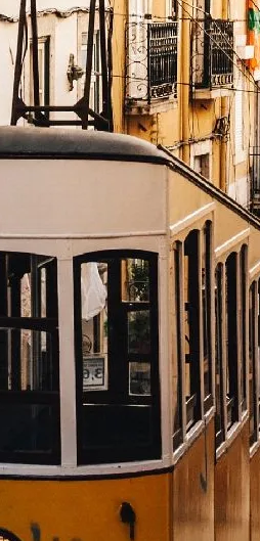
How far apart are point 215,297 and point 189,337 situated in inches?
31.5

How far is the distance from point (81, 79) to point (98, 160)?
1338 cm

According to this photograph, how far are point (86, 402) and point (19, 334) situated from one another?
1.38 feet

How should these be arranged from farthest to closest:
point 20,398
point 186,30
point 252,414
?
point 186,30, point 252,414, point 20,398

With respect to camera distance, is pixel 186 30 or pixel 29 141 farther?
pixel 186 30

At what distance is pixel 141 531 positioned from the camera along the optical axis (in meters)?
8.56

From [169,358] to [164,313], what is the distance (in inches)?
8.1

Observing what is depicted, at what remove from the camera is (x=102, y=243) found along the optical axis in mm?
8632

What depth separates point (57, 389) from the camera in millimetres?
8569

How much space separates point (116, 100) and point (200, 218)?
1365 cm

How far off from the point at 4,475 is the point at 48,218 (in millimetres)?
1143

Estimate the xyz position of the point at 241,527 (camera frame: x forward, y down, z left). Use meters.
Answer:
(11.55, 1.52, -0.66)

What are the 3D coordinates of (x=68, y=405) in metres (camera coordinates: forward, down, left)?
(8.52, 0.59, 0.27)

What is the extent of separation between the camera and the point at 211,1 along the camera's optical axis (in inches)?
1128

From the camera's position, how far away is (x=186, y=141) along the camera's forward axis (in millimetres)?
27093

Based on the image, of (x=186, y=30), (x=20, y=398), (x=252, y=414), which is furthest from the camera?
(x=186, y=30)

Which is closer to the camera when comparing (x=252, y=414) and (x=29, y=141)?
(x=29, y=141)

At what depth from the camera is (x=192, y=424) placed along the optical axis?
31.0 ft

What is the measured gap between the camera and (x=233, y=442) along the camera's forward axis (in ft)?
36.4

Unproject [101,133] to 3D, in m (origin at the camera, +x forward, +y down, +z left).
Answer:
(8.84, -0.62, 0.13)

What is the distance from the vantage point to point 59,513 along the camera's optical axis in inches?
336

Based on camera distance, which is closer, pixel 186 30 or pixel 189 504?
pixel 189 504

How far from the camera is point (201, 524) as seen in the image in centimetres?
960
